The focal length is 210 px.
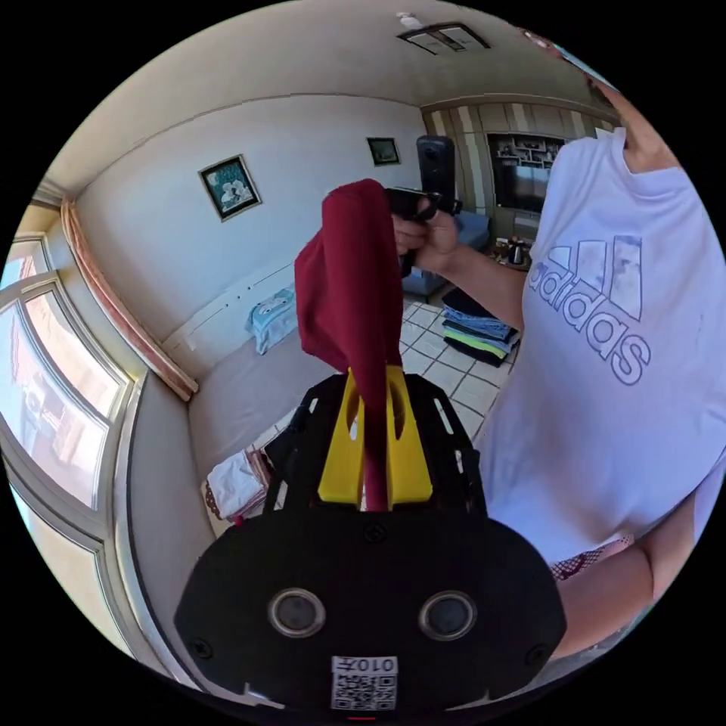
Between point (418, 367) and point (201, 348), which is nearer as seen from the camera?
point (418, 367)

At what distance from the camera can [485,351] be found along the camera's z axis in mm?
1248

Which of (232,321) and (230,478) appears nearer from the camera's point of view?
(230,478)

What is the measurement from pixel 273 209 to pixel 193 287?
1428 mm

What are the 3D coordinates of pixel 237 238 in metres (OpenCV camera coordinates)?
(-1.616, -1.630, 2.057)

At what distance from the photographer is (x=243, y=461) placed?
42.34 inches

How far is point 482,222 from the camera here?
3420 mm

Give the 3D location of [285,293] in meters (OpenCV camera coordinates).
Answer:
(-1.058, -0.994, 2.549)

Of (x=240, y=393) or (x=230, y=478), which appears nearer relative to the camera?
(x=230, y=478)

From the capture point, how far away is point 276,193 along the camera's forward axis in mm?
2061

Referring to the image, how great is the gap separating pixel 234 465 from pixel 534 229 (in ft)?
19.485

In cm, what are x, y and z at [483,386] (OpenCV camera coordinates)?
(70.3, 10.5, 115.7)

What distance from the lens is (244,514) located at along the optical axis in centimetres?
91.6

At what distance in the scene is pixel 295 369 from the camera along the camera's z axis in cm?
181.7

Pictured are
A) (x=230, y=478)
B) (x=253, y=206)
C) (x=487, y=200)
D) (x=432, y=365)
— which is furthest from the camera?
(x=487, y=200)

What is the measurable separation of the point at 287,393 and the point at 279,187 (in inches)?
105.22

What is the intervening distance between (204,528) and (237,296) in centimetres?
250.0

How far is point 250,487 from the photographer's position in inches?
38.08

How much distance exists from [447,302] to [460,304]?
80 mm

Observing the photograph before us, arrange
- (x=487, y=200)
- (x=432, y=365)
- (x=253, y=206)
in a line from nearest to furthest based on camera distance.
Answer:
(x=432, y=365)
(x=253, y=206)
(x=487, y=200)

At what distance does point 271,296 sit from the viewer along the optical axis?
2590mm

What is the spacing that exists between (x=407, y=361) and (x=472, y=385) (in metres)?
0.478

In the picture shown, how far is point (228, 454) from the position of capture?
4.444 ft
